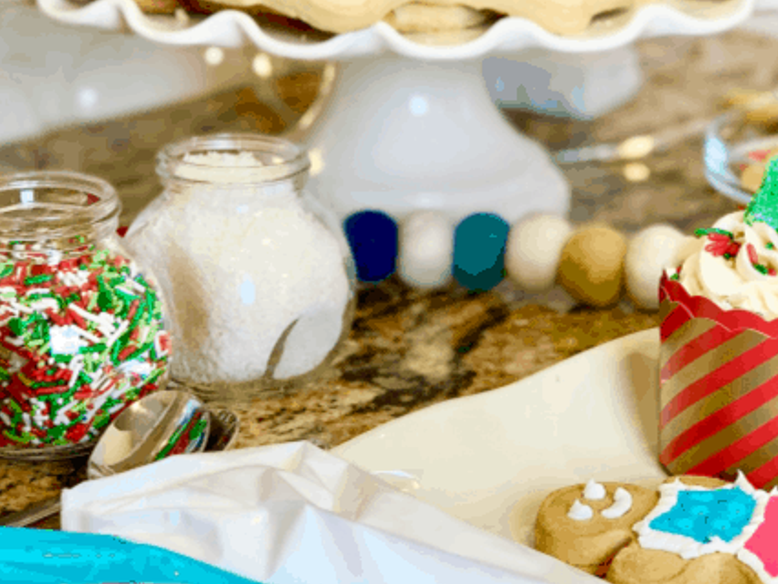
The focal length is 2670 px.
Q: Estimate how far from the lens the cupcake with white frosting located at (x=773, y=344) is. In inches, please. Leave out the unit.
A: 30.1
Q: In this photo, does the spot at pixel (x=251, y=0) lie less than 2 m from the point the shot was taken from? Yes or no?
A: Yes.
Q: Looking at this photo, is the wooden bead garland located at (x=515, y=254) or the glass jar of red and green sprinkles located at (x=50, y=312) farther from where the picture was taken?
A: wooden bead garland
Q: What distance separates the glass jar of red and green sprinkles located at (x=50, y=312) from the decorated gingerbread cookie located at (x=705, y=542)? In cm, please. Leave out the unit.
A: 21.0
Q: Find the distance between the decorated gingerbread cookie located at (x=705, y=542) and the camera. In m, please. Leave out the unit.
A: 0.730
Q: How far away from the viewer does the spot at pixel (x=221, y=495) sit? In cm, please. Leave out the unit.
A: 70.6
